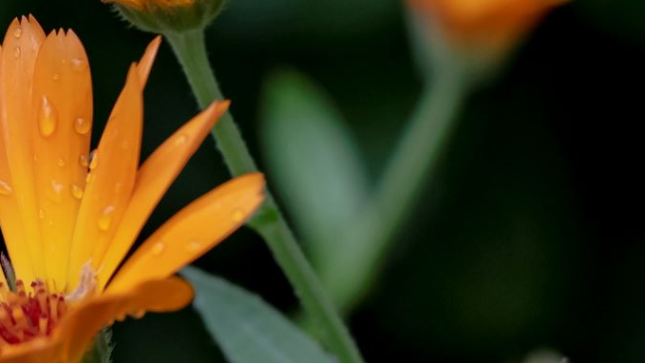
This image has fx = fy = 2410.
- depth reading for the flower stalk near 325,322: 22.7 cm
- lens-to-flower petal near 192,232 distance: 19.6 cm
